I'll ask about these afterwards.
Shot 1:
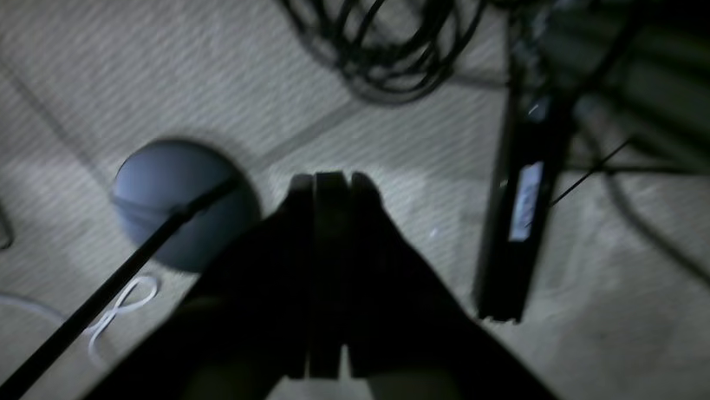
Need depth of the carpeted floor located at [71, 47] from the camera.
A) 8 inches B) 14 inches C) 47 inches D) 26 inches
D)
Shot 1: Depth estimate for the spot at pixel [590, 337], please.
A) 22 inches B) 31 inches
B)
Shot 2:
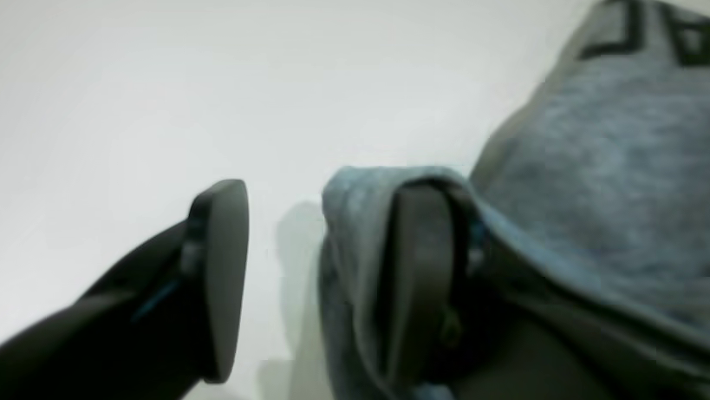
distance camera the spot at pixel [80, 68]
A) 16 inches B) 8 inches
B)
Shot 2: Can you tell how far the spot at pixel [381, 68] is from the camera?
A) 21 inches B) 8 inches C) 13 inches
B)
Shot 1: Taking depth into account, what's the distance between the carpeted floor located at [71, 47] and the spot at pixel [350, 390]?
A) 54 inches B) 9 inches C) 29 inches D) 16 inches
C)
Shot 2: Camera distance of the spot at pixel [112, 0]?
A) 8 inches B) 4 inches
A)
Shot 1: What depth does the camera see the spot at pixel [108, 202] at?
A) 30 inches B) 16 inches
A)
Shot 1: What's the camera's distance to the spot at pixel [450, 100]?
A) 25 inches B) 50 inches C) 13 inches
A)
